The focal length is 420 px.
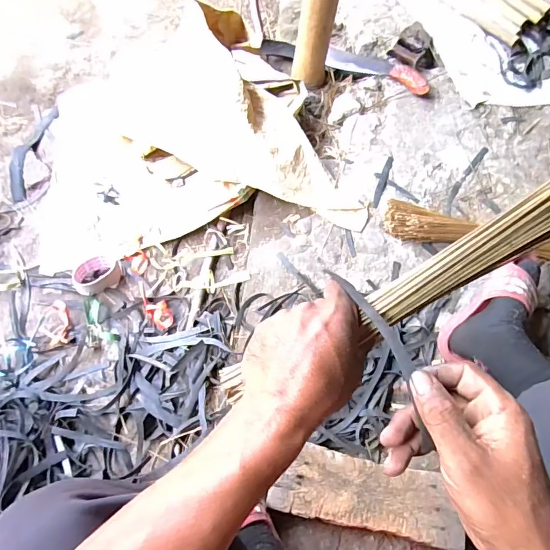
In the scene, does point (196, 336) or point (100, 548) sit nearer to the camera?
point (100, 548)

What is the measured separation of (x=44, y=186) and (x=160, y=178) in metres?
0.279

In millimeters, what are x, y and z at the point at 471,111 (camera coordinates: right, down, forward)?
(479, -399, 1013)

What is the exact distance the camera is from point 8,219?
1047 millimetres

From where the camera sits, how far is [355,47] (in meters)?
1.127

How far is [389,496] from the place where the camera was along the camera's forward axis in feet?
2.153

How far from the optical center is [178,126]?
0.989 metres

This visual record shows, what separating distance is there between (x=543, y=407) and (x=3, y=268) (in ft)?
3.566

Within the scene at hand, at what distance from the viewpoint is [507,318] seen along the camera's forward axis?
72.3 cm

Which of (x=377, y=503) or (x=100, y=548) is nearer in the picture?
(x=100, y=548)

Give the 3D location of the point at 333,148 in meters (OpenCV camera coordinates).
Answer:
(0.142, -0.305, 1.016)

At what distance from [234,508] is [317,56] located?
0.997m

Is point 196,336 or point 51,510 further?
point 196,336

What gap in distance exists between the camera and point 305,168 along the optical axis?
0.907 meters

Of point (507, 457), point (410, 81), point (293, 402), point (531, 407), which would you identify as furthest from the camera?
point (410, 81)

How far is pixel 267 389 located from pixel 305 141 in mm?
705

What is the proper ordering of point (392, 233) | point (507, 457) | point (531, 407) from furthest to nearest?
point (392, 233) > point (531, 407) > point (507, 457)

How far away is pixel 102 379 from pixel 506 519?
0.793 m

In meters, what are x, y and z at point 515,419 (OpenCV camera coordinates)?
(0.158, 0.095, 0.270)

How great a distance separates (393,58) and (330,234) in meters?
0.528

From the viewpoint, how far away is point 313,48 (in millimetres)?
984

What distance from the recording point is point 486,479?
0.253m

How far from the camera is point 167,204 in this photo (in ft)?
3.376
